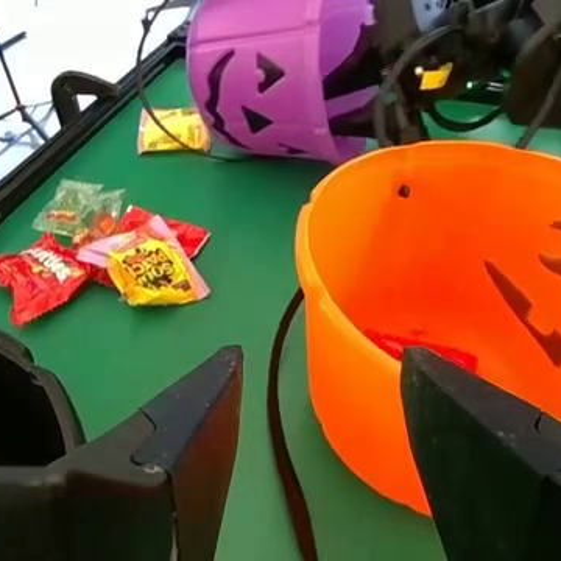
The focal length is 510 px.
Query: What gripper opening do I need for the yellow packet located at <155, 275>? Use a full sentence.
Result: Edge to edge, the yellow packet located at <155, 275> spans 6.3 centimeters.
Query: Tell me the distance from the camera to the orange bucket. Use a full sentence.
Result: The depth of the orange bucket is 30.5 centimeters.
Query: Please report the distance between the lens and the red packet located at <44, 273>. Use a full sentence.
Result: From the viewpoint of this photo, the red packet located at <44, 273> is 36.9 centimeters away.
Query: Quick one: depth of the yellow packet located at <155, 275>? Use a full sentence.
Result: The depth of the yellow packet located at <155, 275> is 36.3 centimeters.
